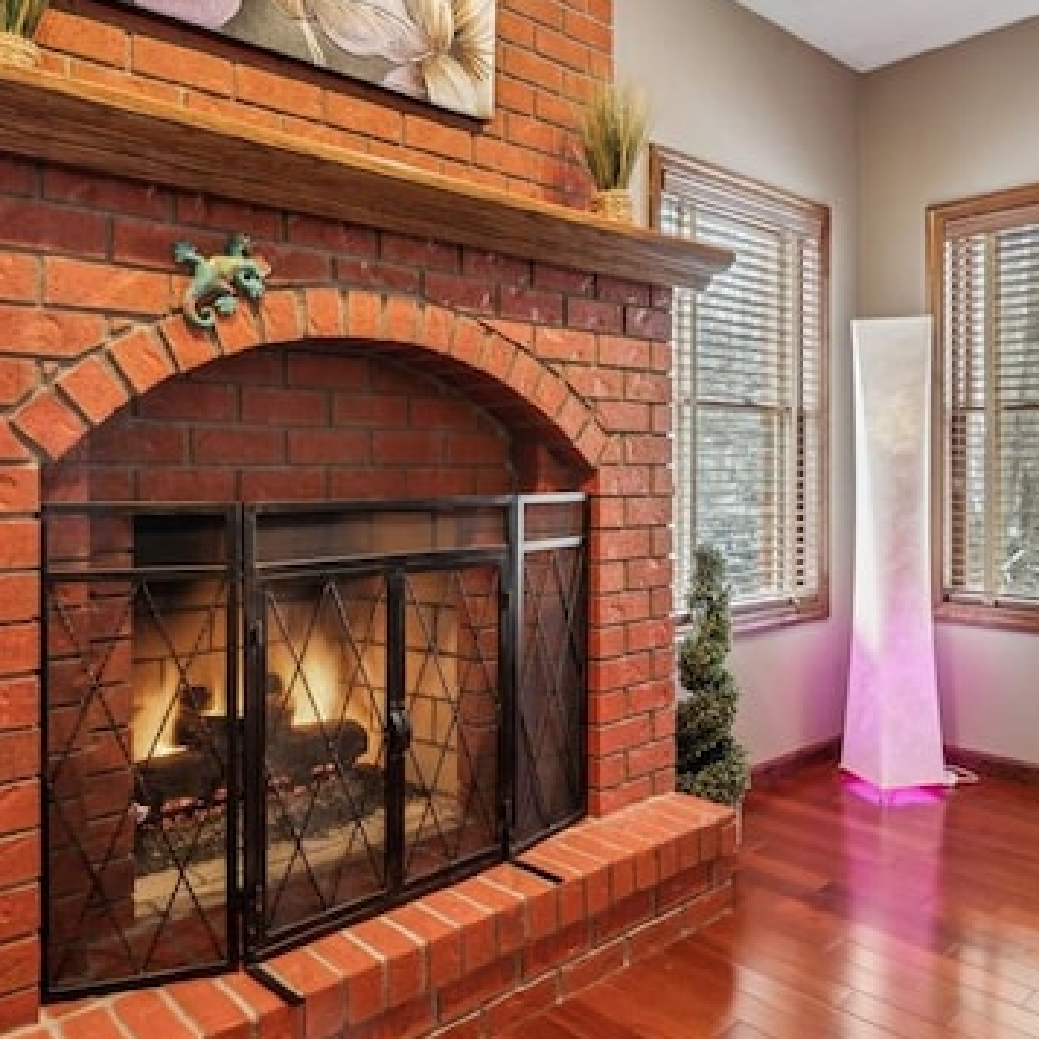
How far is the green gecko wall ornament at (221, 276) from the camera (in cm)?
180.3
